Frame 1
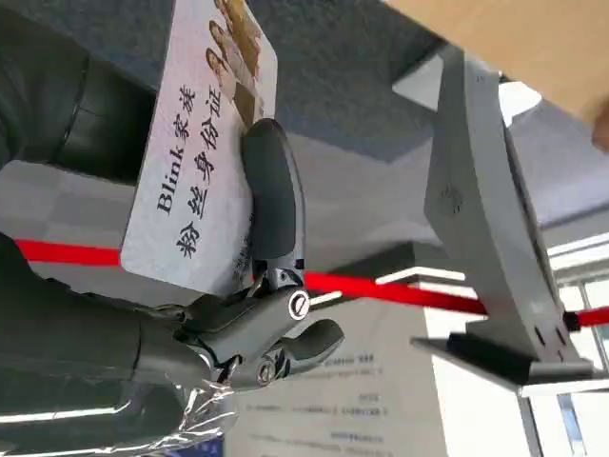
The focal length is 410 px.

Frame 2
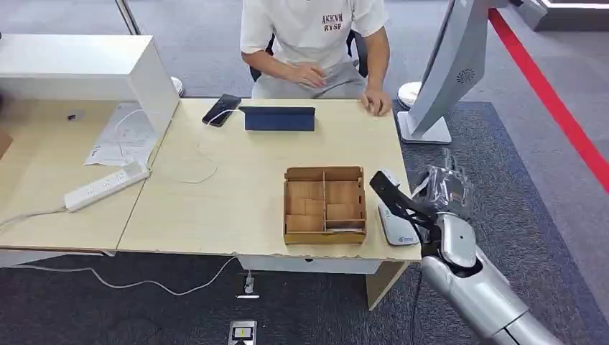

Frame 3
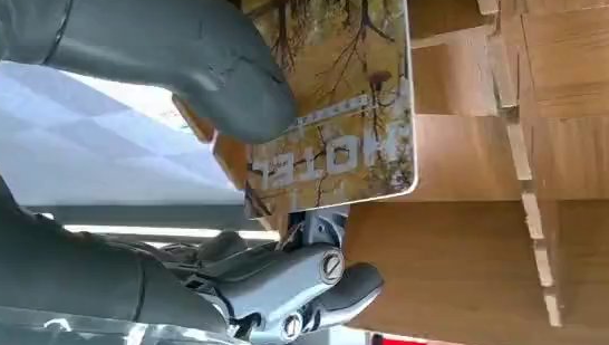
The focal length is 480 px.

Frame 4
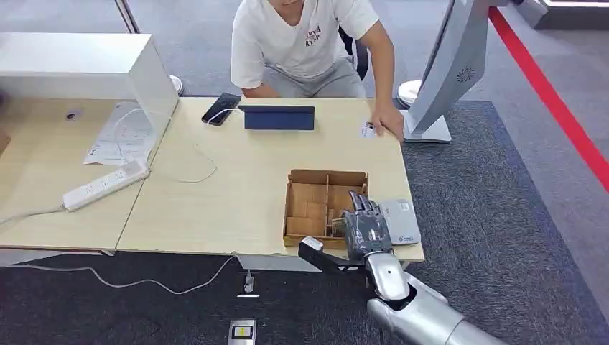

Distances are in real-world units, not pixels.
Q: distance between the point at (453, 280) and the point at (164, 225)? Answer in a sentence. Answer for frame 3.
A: The distance from the point at (453, 280) to the point at (164, 225) is 4.24 m.
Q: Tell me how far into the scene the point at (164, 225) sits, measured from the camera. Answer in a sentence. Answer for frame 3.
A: Along the camera's viewing axis, the point at (164, 225) is 4.24 m out.
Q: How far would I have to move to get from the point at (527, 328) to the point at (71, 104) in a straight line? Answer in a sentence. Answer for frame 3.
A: A straight line from the point at (527, 328) to the point at (71, 104) would be 2.55 m long.
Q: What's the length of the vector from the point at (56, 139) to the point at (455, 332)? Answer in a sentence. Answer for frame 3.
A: Going straight from the point at (56, 139) to the point at (455, 332) covers 3.05 m.
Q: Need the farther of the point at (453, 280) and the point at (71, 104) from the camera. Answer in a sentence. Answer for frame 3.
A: Out of the point at (453, 280) and the point at (71, 104), the one further from the camera is the point at (71, 104).
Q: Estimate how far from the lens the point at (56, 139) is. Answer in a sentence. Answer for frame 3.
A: The point at (56, 139) lies at roughly 2.84 m from the camera.
